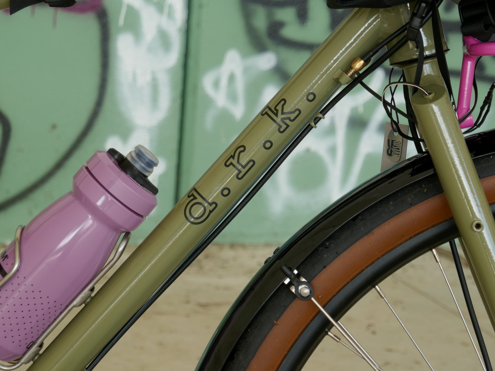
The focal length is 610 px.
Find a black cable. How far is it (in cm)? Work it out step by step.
Location: (246, 198)
Edge pixels: (86, 368), (430, 14)
Apparent size = √((430 - 86)² + (368 - 14)²) = 494 px
Real size ≈ 39.4 cm
Distance = focal length × real size / apparent size = 610 × 39.4 / 494 = 48.7 cm
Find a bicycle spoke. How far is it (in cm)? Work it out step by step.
Location: (341, 342)
Edge pixels: (326, 332), (363, 358)
Apparent size = √((363 - 326)² + (358 - 332)²) = 45 px
Real size ≈ 3.7 cm
Distance = focal length × real size / apparent size = 610 × 3.7 / 45 = 50.2 cm
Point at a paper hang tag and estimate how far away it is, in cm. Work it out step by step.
Location: (393, 146)
Edge pixels: (385, 169), (399, 123)
Apparent size = √((399 - 385)² + (169 - 123)²) = 48 px
Real size ≈ 4.2 cm
Distance = focal length × real size / apparent size = 610 × 4.2 / 48 = 53.4 cm
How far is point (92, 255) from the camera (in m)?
0.476
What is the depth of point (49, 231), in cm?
47.4
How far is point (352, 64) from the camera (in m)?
0.454
